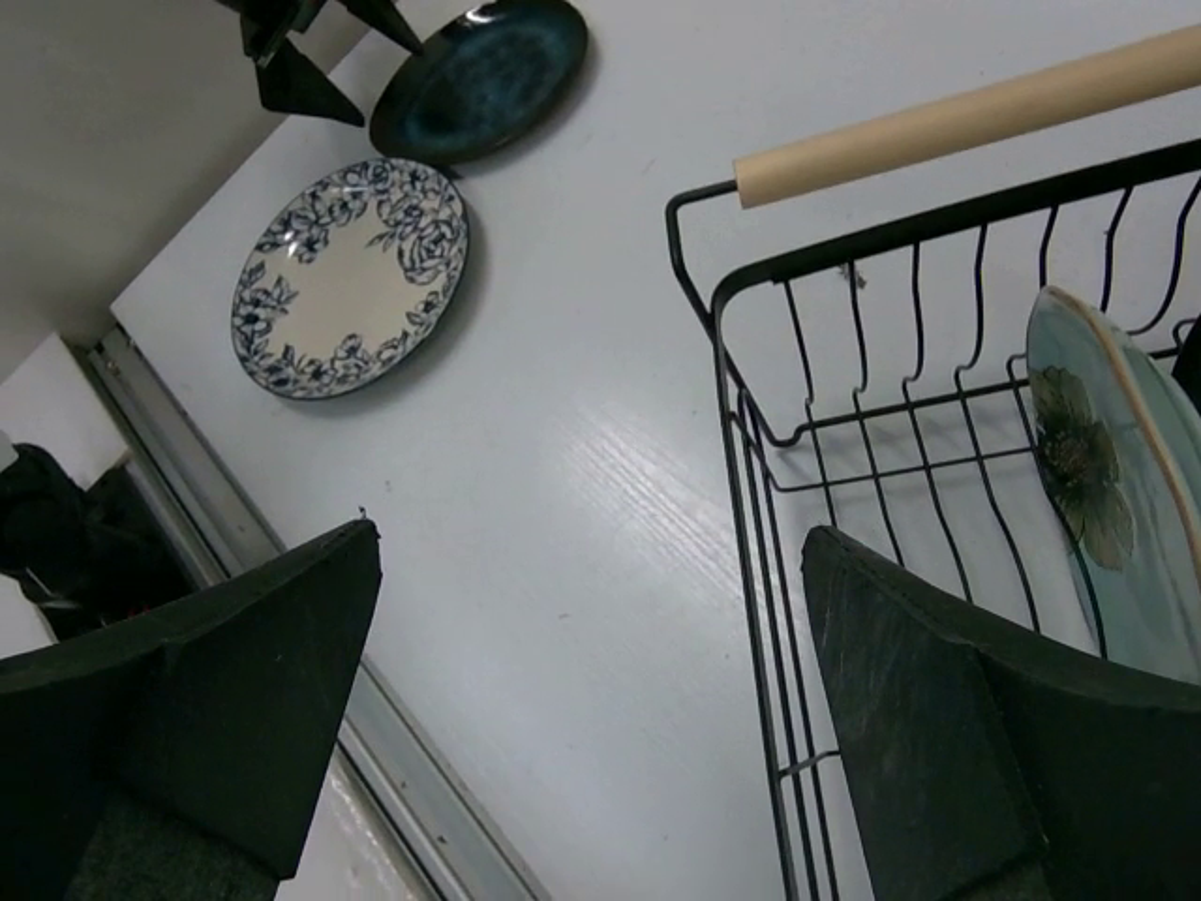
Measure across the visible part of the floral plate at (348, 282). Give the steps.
True span ≈ 21.5 cm
Edge pixels: (251, 377), (447, 180)
Span in pixels = √((447 − 251)² + (377 − 180)²) = 278 px
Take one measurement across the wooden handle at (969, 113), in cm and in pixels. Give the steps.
True span ≈ 1.7 cm
Edge pixels: (964, 94), (979, 144)
Span in pixels = √((979 − 964)² + (144 − 94)²) = 52 px
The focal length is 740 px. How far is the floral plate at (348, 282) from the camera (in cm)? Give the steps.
Depth = focal length × true span ÷ span in pixels = 740 × 21.5 ÷ 278 = 57.2 cm
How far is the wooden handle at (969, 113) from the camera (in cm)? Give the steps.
Depth = focal length × true span ÷ span in pixels = 740 × 1.7 ÷ 52 = 24.2 cm
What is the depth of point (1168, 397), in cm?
20.5
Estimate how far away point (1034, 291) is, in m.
0.418
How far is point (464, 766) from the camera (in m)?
0.427
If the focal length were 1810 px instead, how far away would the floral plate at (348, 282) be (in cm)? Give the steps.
Depth = focal length × true span ÷ span in pixels = 1810 × 21.5 ÷ 278 = 140.0 cm
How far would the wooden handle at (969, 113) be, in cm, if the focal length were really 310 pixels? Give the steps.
Depth = focal length × true span ÷ span in pixels = 310 × 1.7 ÷ 52 = 10.1 cm
